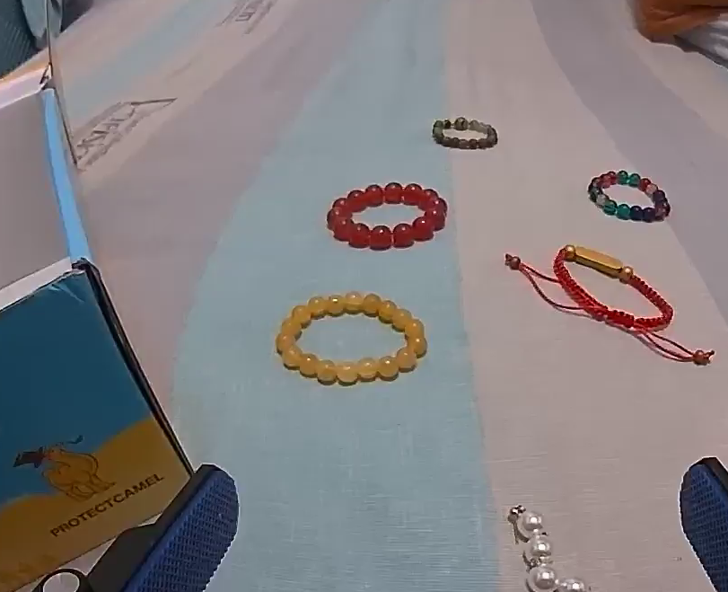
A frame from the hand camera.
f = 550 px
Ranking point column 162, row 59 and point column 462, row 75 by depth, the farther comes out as point column 162, row 59.
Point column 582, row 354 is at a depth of 255 mm.
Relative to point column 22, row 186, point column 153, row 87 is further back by 368 mm.
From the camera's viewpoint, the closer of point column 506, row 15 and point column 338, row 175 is point column 338, row 175.
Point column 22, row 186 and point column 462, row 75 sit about 489 mm from each other.
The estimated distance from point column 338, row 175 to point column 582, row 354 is 235 mm.
